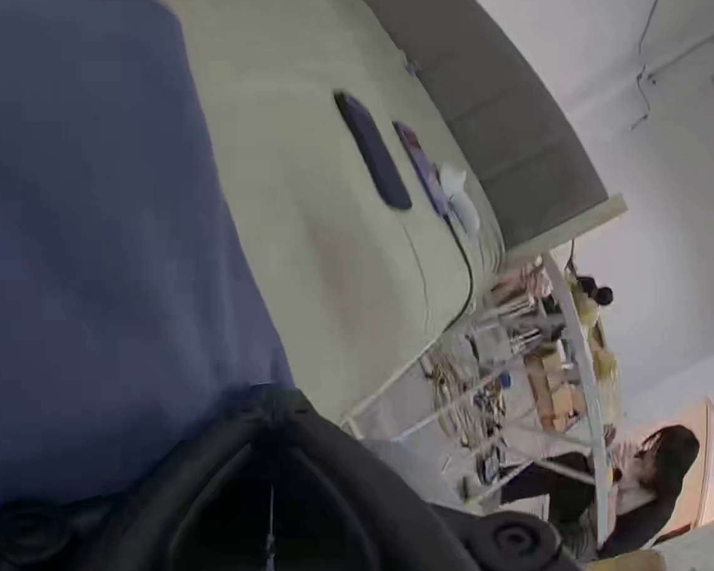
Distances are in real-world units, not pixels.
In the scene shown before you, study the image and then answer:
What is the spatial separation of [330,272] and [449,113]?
2.365ft

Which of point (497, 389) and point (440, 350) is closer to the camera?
point (440, 350)

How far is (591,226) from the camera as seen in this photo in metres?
0.716

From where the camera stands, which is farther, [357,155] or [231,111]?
[357,155]

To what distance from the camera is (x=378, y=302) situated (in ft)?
0.836

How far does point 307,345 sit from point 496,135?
0.758 metres

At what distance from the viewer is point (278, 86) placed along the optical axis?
0.795ft

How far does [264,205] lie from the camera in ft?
0.599

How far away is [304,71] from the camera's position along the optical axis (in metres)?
0.299

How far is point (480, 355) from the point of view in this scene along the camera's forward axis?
82.05 inches

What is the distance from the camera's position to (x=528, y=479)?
4.258 ft

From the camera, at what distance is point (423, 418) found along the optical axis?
131.0 cm

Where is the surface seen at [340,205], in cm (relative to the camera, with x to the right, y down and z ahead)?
(-1.1, -5.9, 25.6)

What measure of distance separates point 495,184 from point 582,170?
0.214m

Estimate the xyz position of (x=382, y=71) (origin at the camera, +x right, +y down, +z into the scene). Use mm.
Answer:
(62, -382, 566)

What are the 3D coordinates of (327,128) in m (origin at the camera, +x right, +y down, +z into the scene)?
(-0.023, -0.138, 0.290)

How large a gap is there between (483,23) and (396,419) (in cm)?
122.3

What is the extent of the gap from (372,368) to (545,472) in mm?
1512

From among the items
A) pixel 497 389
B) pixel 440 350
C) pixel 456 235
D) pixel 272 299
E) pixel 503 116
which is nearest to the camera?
pixel 272 299

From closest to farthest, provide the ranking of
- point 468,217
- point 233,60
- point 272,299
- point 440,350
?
point 272,299 < point 233,60 < point 468,217 < point 440,350

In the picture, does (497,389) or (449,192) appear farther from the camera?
(497,389)

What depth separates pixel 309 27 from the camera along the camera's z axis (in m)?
0.374

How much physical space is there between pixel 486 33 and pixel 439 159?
0.434m
